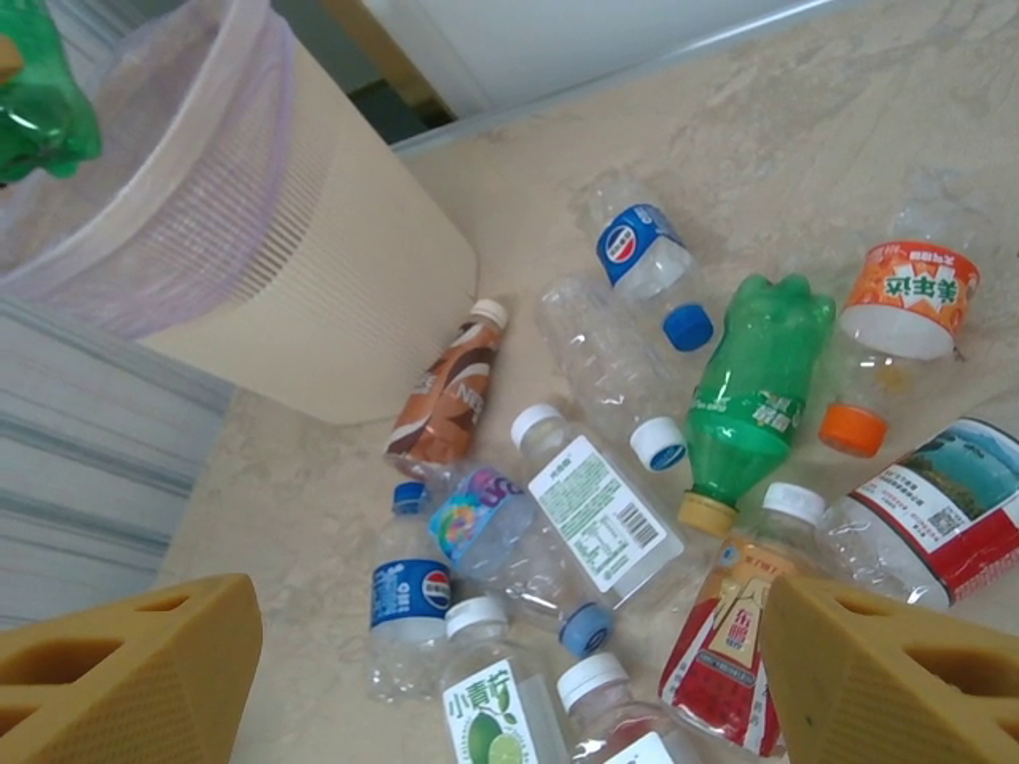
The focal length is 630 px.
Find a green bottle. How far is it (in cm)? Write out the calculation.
Pixel: (744, 414)
Edges: (705, 530), (792, 274)
Span in pixels = sqrt((792 - 705)^2 + (530 - 274)^2) = 270 px
True span ≈ 16.1 cm
Depth = focal length * true span / span in pixels = 630 * 16.1 / 270 = 37.6 cm
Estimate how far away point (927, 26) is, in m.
0.46
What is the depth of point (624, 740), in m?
0.33
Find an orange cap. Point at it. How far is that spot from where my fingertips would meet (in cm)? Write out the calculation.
Where the fingertips would meet: at (510, 604), depth ≈ 9.4 cm
Orange cap: at (854, 430), depth ≈ 32.6 cm
Forward = object depth - fingertip depth = 32.6 - 9.4 = 23.2 cm
Right of the fingertips ≈ 18.2 cm
Down from the fingertips ≈ -0.6 cm
Distance = sqrt(forward^2 + right^2 + down^2) = sqrt(23.2^2 + 18.2^2 + (-0.6)^2) = 29.5 cm
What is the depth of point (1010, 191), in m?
0.38
